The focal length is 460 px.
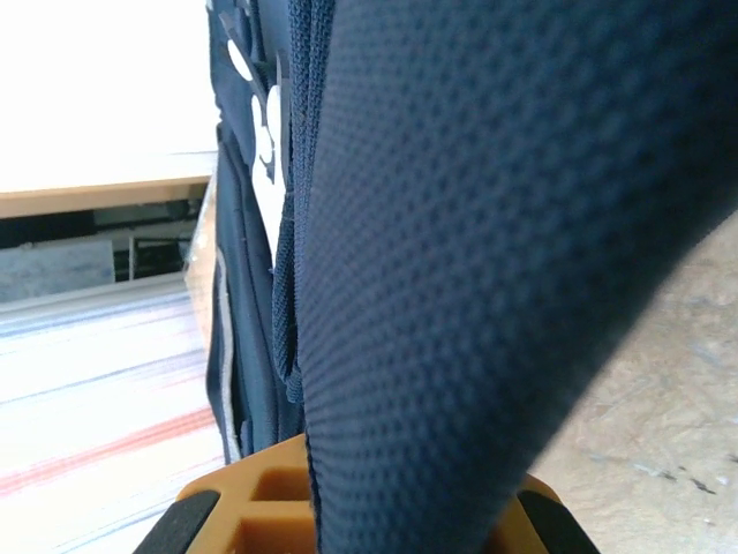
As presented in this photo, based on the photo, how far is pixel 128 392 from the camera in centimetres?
73.9

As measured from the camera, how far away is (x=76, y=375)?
28.12 inches

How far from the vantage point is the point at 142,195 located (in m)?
0.64

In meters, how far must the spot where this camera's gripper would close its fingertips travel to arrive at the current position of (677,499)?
0.12

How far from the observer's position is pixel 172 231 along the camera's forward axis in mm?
3403

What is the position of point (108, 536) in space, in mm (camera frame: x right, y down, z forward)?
(-383, 389, 670)

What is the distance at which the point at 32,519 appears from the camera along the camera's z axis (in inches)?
25.16

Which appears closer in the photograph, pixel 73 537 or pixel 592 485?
pixel 592 485

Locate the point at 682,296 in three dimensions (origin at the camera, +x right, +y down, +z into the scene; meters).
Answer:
(0.093, 0.006, 0.132)

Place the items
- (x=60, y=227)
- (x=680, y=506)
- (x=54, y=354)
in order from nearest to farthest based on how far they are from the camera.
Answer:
(x=680, y=506) → (x=54, y=354) → (x=60, y=227)

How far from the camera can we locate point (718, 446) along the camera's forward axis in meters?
0.13

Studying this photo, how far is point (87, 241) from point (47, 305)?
278.5 cm

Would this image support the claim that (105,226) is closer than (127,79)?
No

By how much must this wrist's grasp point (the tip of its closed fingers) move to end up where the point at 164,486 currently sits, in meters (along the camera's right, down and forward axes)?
(-0.323, 0.305, 0.626)

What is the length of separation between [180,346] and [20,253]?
9.162 ft

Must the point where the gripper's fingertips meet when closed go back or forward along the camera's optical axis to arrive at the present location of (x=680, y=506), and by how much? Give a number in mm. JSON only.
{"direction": "forward", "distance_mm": 50}

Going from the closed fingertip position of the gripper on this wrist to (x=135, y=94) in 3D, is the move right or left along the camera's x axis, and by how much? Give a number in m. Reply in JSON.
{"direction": "left", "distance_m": 0.234}

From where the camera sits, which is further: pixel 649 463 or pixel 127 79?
pixel 127 79

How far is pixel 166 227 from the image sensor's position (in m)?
3.39

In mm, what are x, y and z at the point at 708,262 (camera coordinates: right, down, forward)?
(95, -3, 125)

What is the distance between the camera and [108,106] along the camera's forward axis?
1.506 feet

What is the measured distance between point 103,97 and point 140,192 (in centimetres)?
21.0

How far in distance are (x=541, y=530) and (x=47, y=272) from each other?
3550 mm

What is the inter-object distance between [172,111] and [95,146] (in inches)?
3.99

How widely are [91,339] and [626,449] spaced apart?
79.6 centimetres

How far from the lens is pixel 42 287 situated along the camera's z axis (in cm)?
288.0

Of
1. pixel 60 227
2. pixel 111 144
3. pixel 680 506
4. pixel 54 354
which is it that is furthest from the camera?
pixel 60 227
